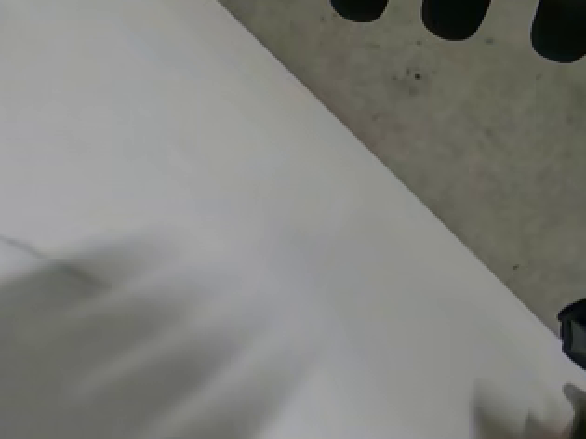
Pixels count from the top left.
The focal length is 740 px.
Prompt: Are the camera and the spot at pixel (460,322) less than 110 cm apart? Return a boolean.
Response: True

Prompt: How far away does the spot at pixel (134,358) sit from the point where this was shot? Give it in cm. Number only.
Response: 22.9

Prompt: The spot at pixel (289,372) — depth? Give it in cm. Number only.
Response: 28.9

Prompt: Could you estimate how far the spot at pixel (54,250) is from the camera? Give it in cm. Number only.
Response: 24.2

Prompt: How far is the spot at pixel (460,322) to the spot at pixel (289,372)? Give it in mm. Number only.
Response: 237

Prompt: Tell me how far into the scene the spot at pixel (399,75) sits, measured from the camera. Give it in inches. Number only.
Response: 27.4

